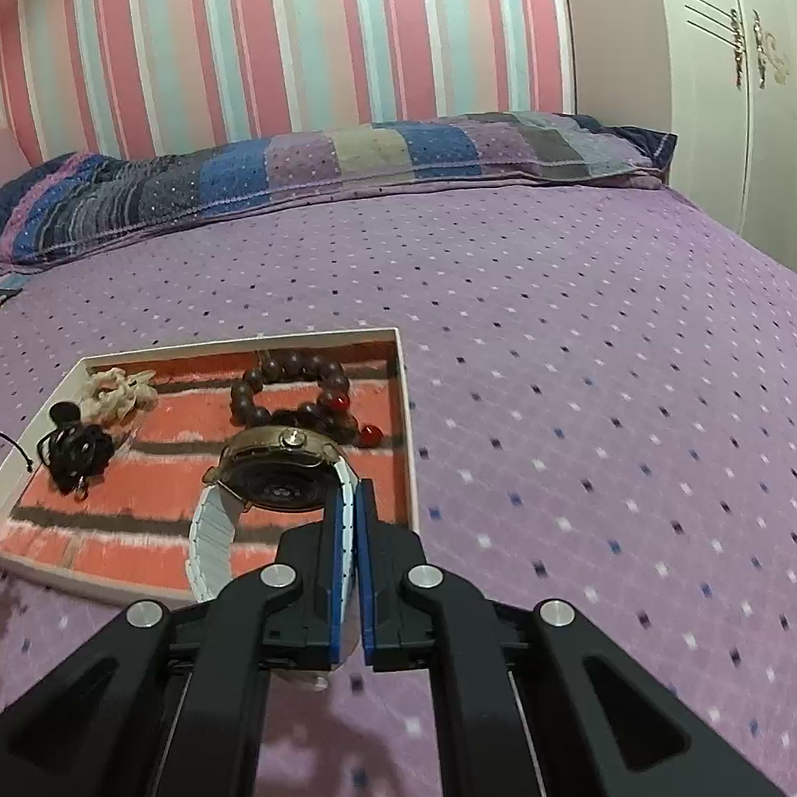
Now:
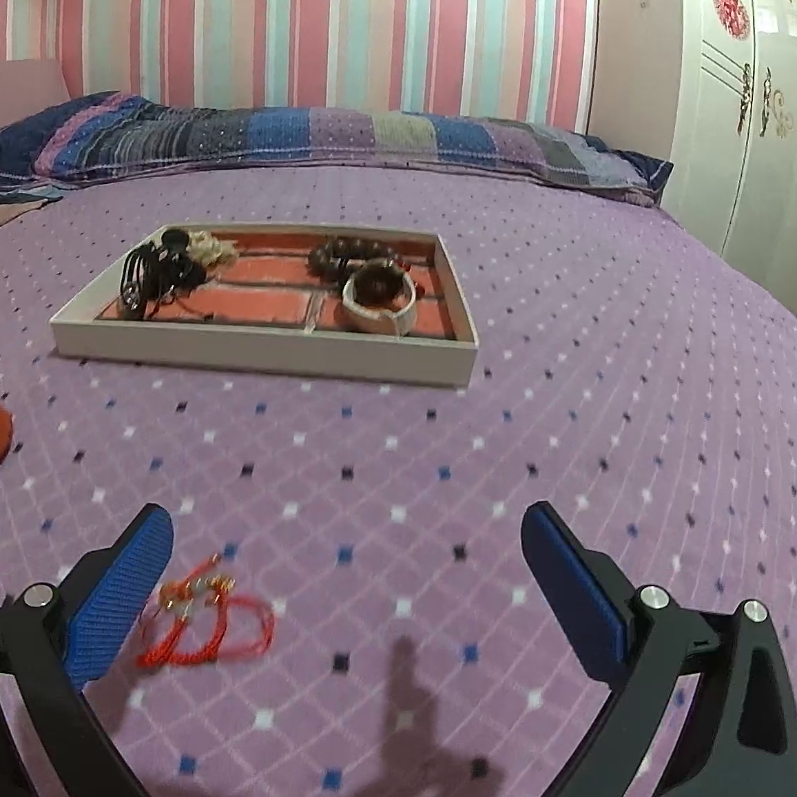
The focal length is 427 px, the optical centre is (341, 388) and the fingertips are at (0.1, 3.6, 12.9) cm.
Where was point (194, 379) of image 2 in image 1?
[99, 617]
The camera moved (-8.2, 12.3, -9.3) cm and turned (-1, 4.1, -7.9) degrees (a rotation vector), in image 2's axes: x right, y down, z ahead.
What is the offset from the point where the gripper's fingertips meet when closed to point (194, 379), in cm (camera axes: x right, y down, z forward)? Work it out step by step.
Match in image 1: (99, 617)
Lens distortion: too large to triangulate
Estimated depth ≈ 28.7 cm
Right of the camera ≈ -10.3 cm
Down from the camera ≈ -0.7 cm
Offset = (right, down, depth) - fingertips = (-10.3, -0.7, 28.7) - (0.1, 3.6, 12.9) = (-10.4, -4.3, 15.8) cm
If I closed now, would that point be between the fingertips? no
